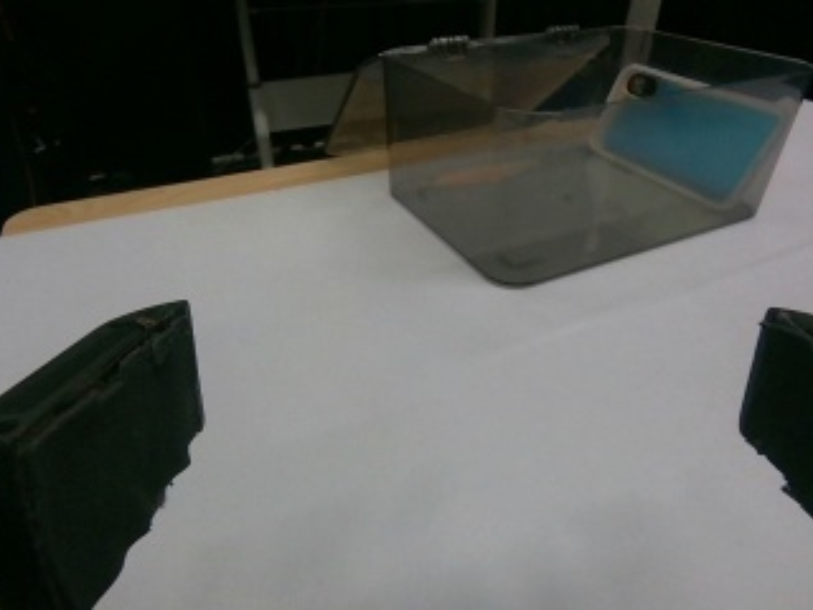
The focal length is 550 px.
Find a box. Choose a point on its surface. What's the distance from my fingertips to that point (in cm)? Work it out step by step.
Where the fingertips would meet: at (466, 342), depth ≈ 11.4 cm
Box: at (585, 143), depth ≈ 27.8 cm
Ahead = object depth - fingertip depth = 27.8 - 11.4 = 16.4 cm
Right of the fingertips ≈ 7.4 cm
Down from the fingertips ≈ -8.9 cm
Distance = √(ahead² + right² + down²) = √(16.4² + 7.4² + (-8.9)²) = 20.1 cm
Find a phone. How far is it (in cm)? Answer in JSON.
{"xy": [689, 133], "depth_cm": 30.9}
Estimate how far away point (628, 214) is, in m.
0.32
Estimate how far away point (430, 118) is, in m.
0.33
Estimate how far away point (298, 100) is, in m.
1.70
